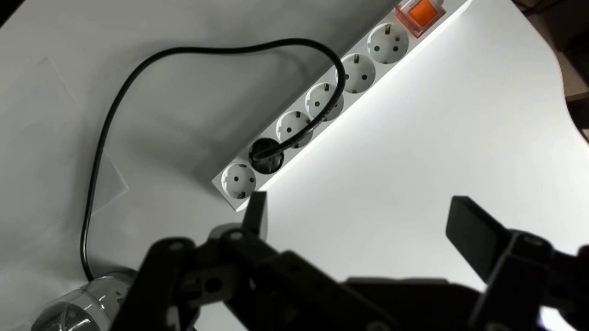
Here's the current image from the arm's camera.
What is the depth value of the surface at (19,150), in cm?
46.7 centimetres.
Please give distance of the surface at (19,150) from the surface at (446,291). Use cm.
56.8 centimetres.
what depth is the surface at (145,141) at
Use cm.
43.3 centimetres.
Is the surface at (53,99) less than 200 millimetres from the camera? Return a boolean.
False
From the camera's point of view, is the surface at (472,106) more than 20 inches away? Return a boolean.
False
